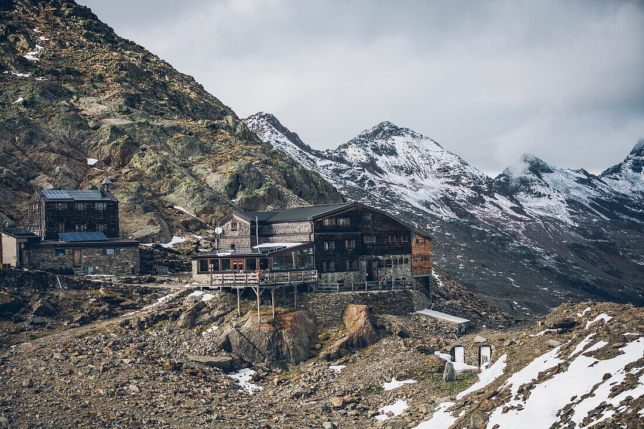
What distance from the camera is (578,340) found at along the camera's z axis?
120ft

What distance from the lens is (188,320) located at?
51438mm

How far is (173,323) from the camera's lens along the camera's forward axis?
51.5 m

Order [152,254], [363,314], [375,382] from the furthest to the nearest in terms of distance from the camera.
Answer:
[152,254] → [363,314] → [375,382]

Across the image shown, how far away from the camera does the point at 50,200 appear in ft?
228

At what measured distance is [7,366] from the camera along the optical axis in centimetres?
4128

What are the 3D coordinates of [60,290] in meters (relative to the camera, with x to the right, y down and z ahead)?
(-26.13, 7.61, 55.41)

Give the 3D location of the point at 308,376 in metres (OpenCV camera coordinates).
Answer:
(-1.12, 13.24, 45.25)

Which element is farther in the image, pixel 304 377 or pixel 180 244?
pixel 180 244

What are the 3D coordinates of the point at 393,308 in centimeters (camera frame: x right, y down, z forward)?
(732, 962, 5659)

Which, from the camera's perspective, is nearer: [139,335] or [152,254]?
[139,335]

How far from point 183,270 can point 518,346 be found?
41694 mm

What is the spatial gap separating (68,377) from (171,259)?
3079 cm

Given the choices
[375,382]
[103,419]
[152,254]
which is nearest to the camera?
[103,419]

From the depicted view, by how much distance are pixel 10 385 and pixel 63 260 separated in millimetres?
25995

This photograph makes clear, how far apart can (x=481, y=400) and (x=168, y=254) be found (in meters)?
47.6

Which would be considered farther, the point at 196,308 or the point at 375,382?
the point at 196,308

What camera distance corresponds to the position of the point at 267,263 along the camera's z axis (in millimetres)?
54812

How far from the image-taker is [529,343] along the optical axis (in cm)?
4262

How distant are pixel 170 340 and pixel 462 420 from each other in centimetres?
2691

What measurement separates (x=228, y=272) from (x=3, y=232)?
2796 centimetres

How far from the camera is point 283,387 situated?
145 ft

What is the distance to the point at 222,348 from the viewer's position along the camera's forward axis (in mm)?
47938
